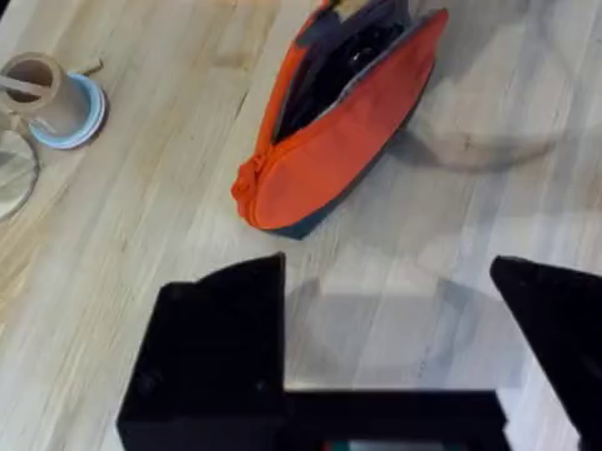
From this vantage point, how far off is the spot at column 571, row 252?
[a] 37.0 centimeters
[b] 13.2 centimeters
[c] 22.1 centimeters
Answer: a
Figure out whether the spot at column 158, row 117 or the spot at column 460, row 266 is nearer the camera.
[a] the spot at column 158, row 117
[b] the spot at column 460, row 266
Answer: b
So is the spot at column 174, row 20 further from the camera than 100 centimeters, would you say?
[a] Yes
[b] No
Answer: b
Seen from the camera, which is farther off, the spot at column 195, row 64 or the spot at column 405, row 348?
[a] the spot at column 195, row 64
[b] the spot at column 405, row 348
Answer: a
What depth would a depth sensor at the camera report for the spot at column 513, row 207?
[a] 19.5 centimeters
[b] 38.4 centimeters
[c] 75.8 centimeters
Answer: b
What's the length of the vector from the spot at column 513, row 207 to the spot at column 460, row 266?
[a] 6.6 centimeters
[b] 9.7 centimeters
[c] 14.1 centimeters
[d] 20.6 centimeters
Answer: a
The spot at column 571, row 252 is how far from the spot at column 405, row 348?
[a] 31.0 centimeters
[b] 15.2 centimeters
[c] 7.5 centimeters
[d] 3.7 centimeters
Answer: b
